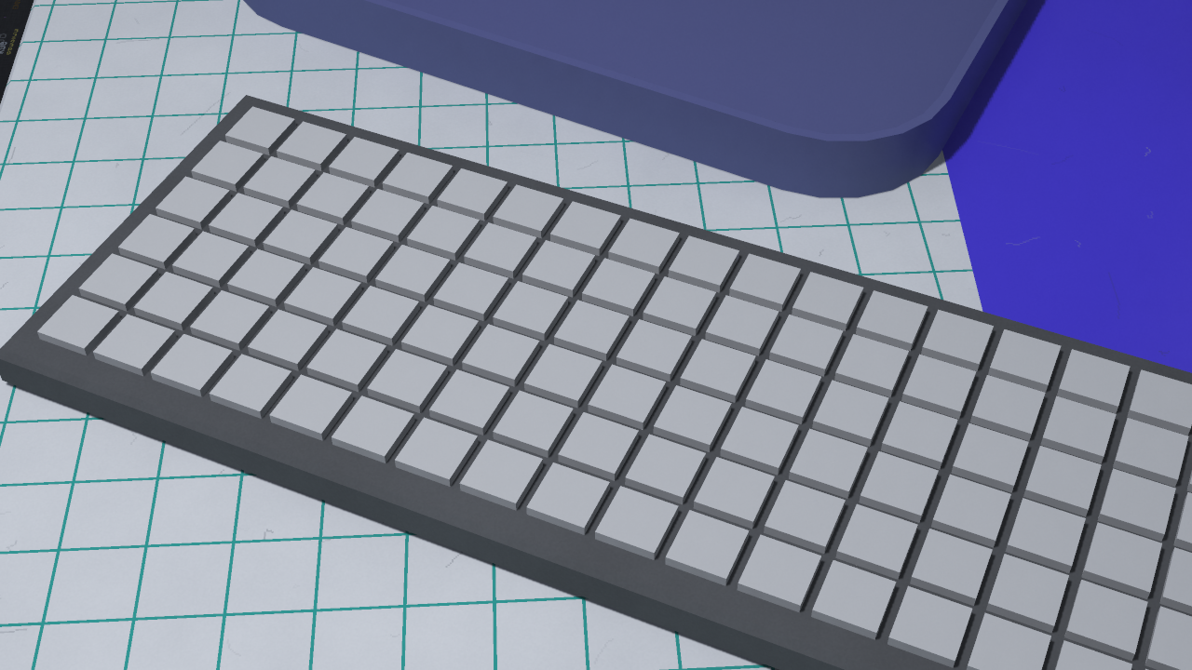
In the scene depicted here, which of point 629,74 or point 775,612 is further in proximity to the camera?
point 629,74

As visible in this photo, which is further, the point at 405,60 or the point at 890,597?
the point at 405,60

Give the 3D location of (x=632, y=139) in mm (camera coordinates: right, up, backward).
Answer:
(12, 65, -531)

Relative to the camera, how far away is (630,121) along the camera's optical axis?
0.527 meters

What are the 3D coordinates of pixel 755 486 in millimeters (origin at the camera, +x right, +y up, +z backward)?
(41, -39, -409)

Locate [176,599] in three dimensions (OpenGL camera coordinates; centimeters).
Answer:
(-10.6, -6.7, -40.6)

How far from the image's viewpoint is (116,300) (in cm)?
45.6

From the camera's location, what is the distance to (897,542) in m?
0.397

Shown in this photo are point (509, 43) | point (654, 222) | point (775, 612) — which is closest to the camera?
point (775, 612)

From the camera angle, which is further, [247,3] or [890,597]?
[247,3]

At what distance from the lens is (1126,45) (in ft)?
1.867

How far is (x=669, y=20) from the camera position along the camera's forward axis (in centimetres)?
57.4

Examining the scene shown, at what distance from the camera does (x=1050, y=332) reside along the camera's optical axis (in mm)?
451

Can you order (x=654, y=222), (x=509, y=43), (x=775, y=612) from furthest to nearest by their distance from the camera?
1. (x=509, y=43)
2. (x=654, y=222)
3. (x=775, y=612)

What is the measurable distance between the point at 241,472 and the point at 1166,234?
0.954 feet

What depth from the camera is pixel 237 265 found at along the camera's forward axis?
46.9cm

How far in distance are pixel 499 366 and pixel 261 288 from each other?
0.076 metres

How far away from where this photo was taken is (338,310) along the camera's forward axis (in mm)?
453

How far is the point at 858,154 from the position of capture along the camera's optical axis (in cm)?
50.0

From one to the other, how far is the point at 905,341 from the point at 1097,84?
0.542 ft

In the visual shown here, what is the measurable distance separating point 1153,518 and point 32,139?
0.371 metres

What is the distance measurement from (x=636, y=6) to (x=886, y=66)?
0.306 feet

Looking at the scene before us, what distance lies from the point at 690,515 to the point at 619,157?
0.163m
